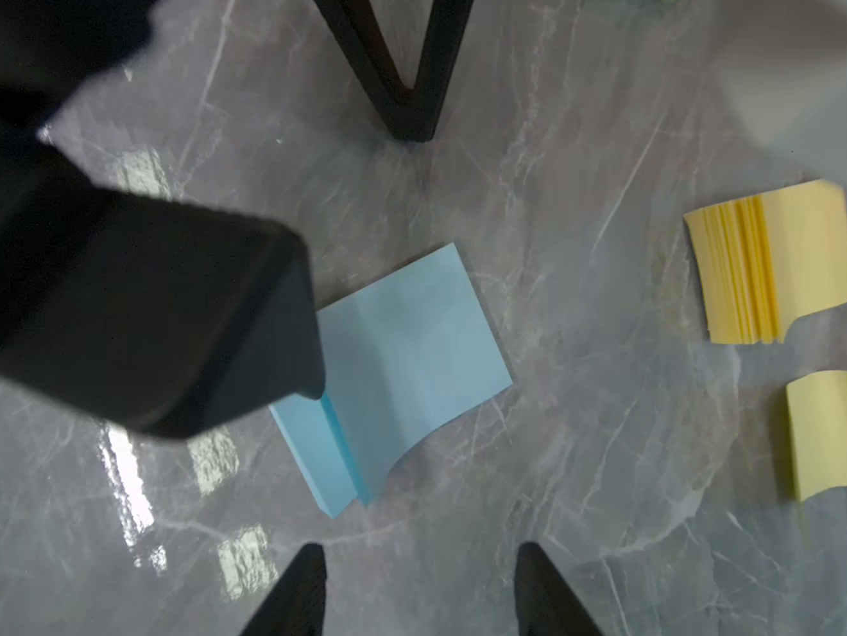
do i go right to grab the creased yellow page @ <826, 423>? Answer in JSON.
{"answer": true}
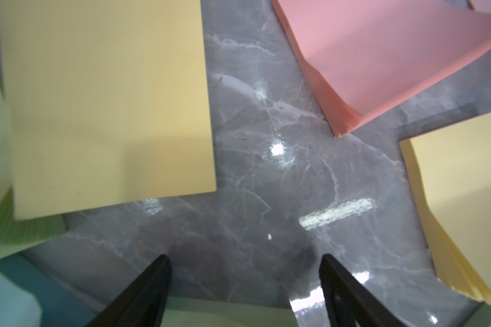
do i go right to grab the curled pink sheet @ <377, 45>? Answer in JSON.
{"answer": true}
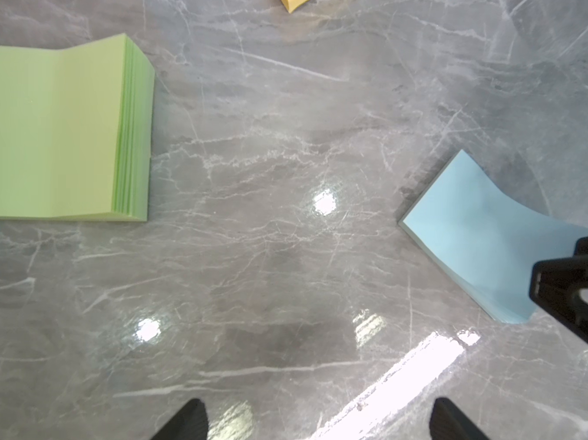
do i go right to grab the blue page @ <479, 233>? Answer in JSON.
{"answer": true}
